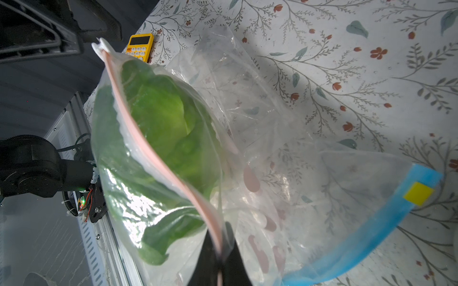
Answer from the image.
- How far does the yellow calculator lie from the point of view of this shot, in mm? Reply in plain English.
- Measured from the camera, the yellow calculator is 402 mm away.
